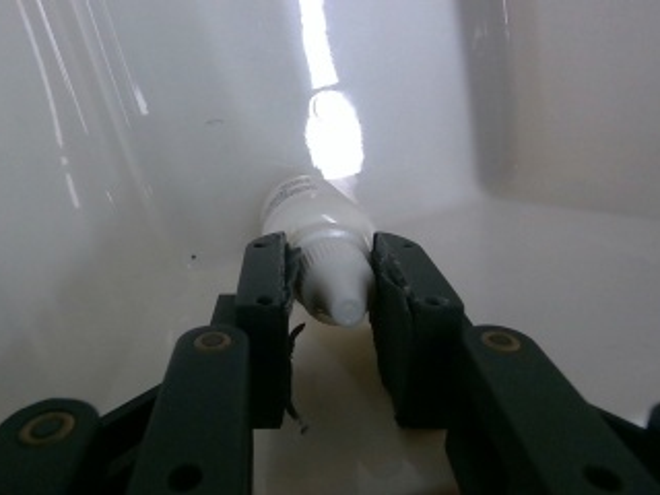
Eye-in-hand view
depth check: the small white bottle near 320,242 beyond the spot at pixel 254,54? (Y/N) N
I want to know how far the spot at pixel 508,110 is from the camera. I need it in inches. 7.3 inches
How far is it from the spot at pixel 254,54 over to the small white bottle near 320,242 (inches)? 3.5 inches
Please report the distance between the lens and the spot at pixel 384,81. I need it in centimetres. 17.3 centimetres
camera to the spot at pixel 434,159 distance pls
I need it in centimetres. 18.6 centimetres
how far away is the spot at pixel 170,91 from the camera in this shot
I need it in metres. 0.156 metres
